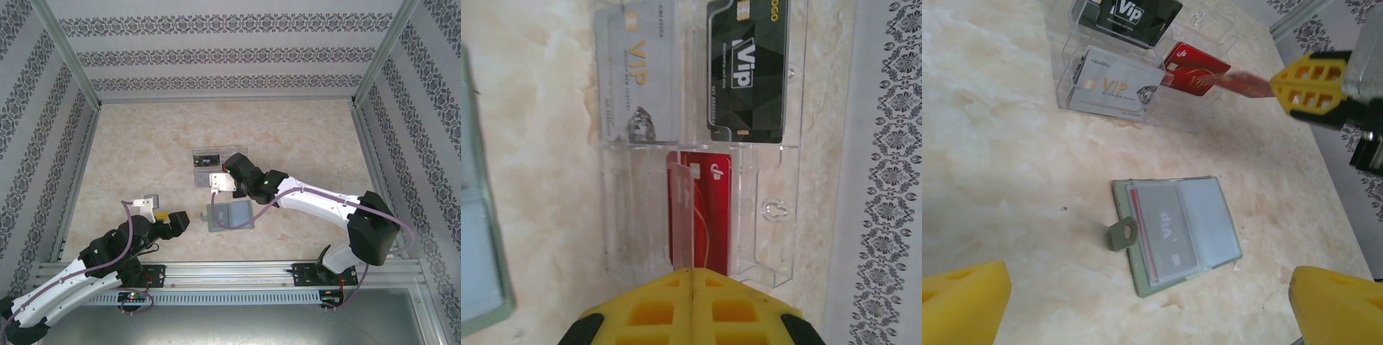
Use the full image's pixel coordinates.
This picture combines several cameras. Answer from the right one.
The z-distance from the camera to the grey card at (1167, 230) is 27.5 centimetres.
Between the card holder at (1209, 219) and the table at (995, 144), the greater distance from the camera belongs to the card holder.
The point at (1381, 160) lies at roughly 18.5 centimetres from the camera.
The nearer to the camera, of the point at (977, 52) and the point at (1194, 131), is the point at (977, 52).
